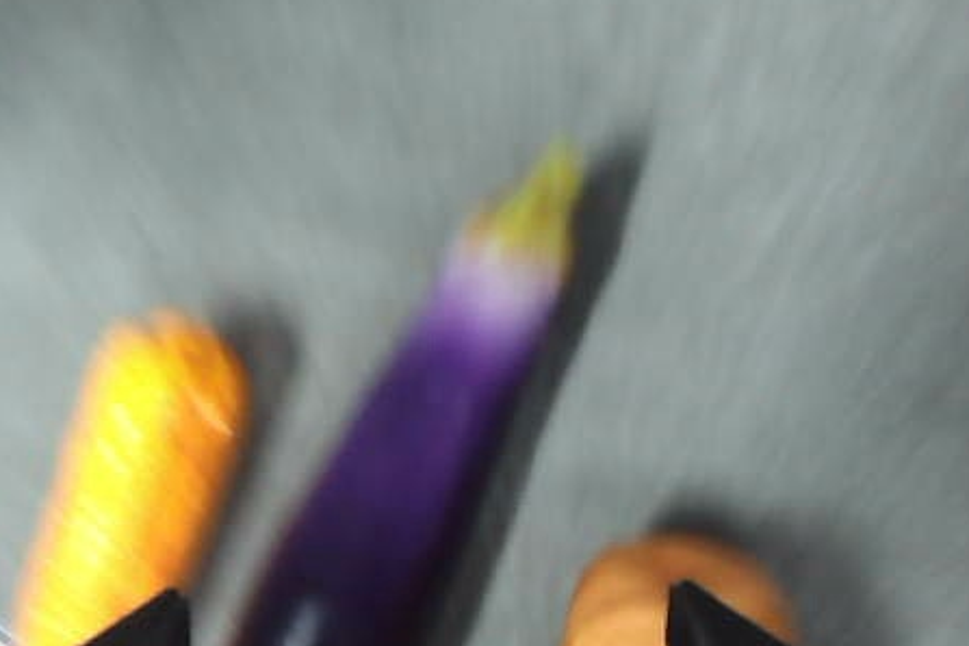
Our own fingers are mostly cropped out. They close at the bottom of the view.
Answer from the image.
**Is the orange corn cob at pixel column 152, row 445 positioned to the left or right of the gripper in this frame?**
left

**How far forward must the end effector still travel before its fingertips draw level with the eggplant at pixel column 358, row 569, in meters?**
0.108 meters

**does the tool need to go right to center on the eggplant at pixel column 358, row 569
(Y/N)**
N

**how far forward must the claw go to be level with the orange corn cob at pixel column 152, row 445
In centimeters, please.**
15.4 centimeters

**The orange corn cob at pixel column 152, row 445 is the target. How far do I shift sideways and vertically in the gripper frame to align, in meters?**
0.080 meters to the left; 0.048 meters down

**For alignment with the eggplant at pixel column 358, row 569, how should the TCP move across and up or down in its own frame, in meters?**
0.018 meters to the left; 0.060 meters down

